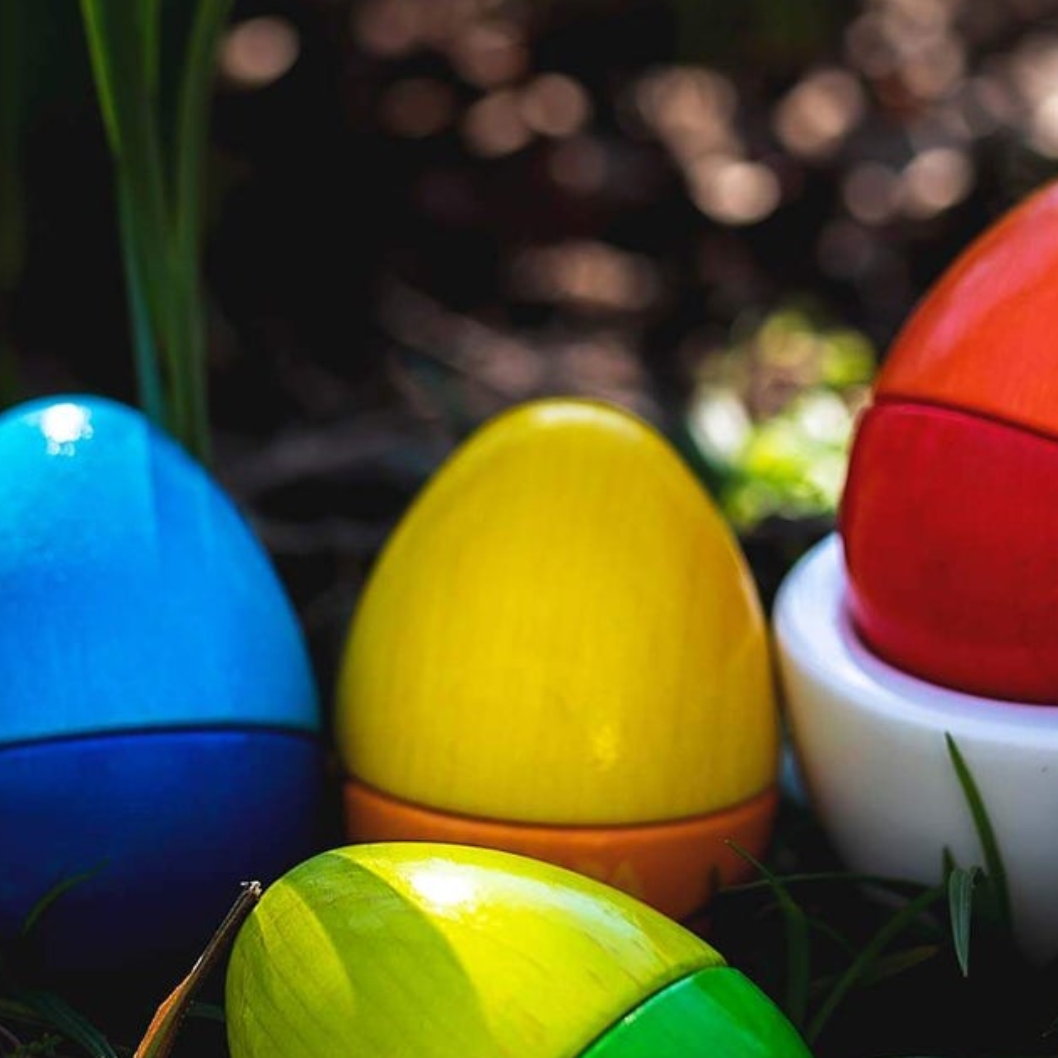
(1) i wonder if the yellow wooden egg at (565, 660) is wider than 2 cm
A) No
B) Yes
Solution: B
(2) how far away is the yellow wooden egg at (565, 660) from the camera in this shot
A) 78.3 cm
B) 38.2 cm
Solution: B
